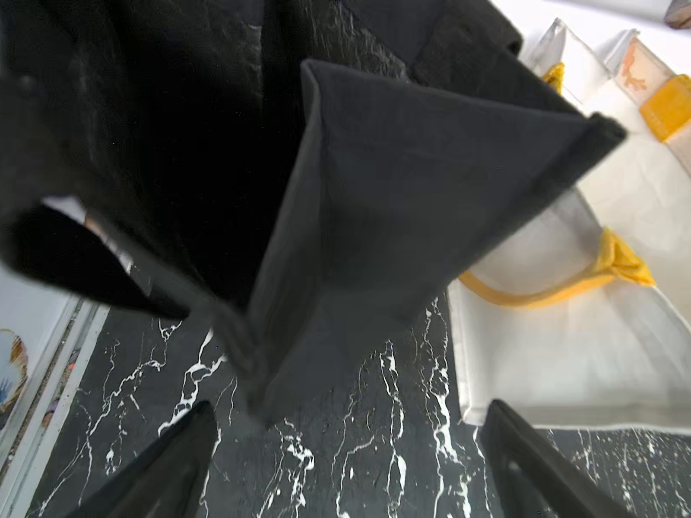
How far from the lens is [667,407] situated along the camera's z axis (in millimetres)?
154

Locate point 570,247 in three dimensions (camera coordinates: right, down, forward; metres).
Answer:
(0.151, -0.007, 0.190)

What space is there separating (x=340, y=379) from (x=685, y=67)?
18.85 inches

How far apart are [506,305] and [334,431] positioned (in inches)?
8.45

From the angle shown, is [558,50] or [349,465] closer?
[558,50]

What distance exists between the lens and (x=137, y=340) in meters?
0.33

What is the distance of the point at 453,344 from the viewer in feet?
1.20

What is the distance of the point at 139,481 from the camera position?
0.07 metres

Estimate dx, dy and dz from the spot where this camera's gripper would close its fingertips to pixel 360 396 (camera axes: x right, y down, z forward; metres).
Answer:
(0.015, 0.098, 0.235)

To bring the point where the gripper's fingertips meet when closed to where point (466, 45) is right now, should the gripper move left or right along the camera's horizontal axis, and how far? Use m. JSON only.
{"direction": "right", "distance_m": 0.049}

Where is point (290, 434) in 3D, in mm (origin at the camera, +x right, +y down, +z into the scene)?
(-57, 173, 311)

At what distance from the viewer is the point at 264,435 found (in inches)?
12.14

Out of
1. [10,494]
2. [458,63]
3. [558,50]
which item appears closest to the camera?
[458,63]

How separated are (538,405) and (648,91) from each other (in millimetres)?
283

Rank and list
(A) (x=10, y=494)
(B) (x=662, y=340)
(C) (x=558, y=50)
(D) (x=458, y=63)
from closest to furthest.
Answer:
(D) (x=458, y=63) < (B) (x=662, y=340) < (C) (x=558, y=50) < (A) (x=10, y=494)

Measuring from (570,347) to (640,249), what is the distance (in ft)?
0.47

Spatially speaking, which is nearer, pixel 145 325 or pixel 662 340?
pixel 662 340

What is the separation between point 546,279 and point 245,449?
314mm

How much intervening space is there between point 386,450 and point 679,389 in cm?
24.7

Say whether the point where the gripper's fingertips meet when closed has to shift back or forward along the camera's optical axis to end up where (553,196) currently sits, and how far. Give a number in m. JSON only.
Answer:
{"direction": "forward", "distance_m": 0.021}

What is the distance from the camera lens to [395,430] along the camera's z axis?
32.2 centimetres

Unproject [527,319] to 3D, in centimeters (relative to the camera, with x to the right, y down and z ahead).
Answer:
(15.4, 4.8, 24.2)

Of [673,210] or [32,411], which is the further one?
[32,411]

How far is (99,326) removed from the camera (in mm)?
332

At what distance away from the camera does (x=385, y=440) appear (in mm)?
318

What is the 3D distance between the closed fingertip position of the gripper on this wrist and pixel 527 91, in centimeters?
12.6

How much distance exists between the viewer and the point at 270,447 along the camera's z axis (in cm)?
30.4
